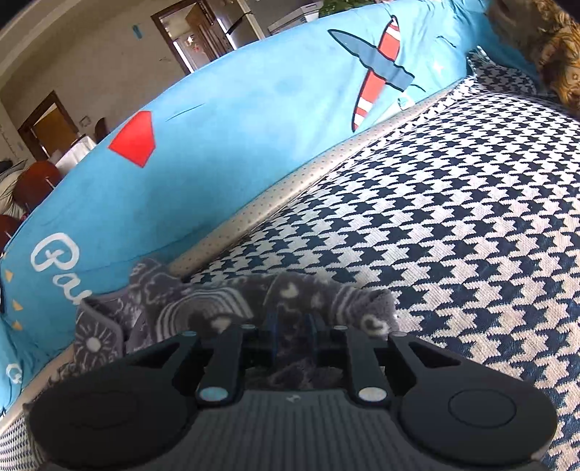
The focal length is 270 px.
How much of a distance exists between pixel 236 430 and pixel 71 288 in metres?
0.334

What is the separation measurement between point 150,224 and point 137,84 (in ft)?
12.735

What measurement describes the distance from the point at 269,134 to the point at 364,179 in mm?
112

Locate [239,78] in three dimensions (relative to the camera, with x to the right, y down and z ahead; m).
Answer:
(-0.058, -0.188, 0.246)

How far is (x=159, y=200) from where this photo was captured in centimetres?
25.9

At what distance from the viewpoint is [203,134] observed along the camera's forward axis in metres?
0.253

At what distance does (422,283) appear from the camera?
151 mm

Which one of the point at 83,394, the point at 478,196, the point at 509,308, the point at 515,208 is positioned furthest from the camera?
the point at 478,196

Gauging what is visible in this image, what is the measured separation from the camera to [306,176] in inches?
10.81

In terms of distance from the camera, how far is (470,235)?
153mm

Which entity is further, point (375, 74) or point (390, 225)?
point (375, 74)

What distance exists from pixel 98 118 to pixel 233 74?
3.961 metres

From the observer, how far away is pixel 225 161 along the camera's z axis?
26.7cm

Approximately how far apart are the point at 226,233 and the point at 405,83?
302mm

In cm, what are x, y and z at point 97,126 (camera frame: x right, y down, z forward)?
(-143.8, -92.6, 144.4)

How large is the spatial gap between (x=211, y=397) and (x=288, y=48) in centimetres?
33.2

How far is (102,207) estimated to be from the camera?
0.792 ft

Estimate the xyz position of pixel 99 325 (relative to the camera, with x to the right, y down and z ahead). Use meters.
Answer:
(-0.201, 0.076, 0.221)

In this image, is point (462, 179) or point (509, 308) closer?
point (509, 308)

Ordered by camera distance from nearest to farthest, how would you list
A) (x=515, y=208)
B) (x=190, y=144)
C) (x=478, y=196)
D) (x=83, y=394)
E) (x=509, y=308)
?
(x=83, y=394) → (x=509, y=308) → (x=515, y=208) → (x=478, y=196) → (x=190, y=144)

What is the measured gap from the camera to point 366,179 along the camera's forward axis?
0.785 feet

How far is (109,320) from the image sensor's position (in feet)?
0.743

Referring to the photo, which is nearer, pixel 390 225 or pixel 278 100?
pixel 390 225
